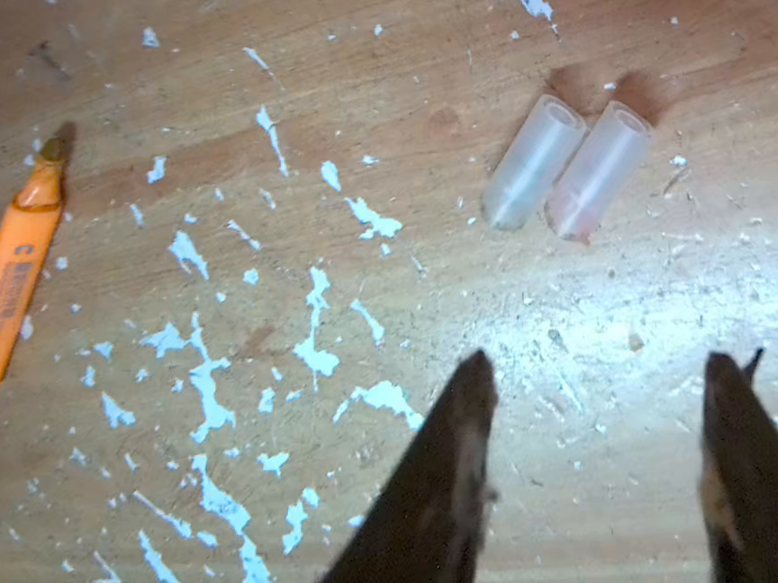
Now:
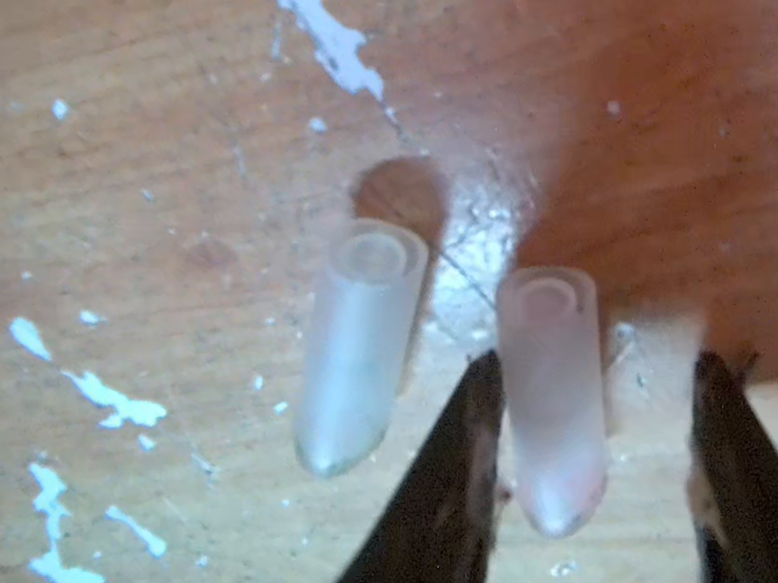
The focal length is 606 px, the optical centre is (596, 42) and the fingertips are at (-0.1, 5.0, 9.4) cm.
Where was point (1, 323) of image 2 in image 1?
[316, 165]
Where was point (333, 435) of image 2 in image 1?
[512, 204]
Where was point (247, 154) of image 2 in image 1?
[474, 53]
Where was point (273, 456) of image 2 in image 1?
[461, 259]
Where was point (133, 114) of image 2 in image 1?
[416, 32]
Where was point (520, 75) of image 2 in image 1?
[624, 3]
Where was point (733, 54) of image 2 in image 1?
out of view
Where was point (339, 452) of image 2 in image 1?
[511, 216]
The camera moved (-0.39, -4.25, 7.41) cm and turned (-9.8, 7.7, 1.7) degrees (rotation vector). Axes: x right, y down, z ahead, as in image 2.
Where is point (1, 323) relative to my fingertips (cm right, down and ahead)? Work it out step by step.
Match in image 1: (316, 165)
Lens distortion: small
Corrected for the turn = (316, 165) rotated by (9.8, -7.7, -1.7) degrees = (220, 75)
Disparity in y = 75 - 323 = -248 px
Pixels from centre = 75 - 42 = 33 px
Depth = (focal length × move down - pixels from centre × move ahead) / disparity = (606 × (-4.25) - 33 × 7.41) / (-248) = (-2575.5 - 244.53) / (-248) = -2820.03 / (-248) = 11.4 cm
Right of the camera ≈ -11.2 cm
Down from the camera ≈ 5.0 cm
From the fingertips = (right, down, depth) - fingertips = (-11.2, 5.0, 11.4) - (-0.1, 5.0, 9.4) = (-11.1, 0.0, 2.0) cm
Between the fingers? no
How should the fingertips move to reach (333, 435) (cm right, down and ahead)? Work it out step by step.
Match in image 1: (512, 204)
Lens distortion: small
Corrected for the turn = (512, 204) rotated by (9.8, -7.7, -1.7) degrees = (434, 103)
Disparity in y = 103 - 435 = -332 px
Pixels from centre = 103 - 42 = 61 px
Depth = (focal length × move down - pixels from centre × move ahead) / disparity = (606 × (-4.25) - 61 × 7.41) / (-332) = (-2575.5 - 452.01) / (-332) = -3027.51 / (-332) = 9.1 cm
Right of the camera ≈ -4.0 cm
Down from the camera ≈ 5.6 cm
From the fingertips = (right, down, depth) - fingertips = (-4.0, 5.6, 9.1) - (-0.1, 5.0, 9.4) = (-3.9, 0.6, -0.3) cm
Between the fingers? maybe
